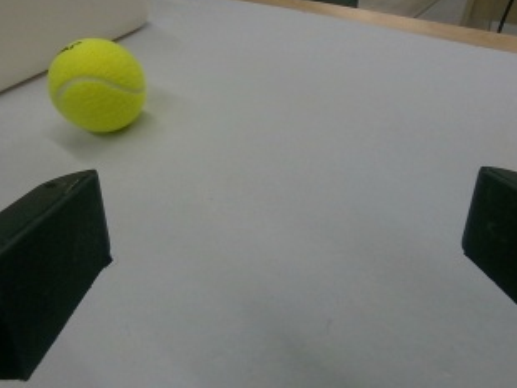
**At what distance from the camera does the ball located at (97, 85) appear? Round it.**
About 9 in from the camera.

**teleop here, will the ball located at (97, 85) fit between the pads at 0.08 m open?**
Yep.

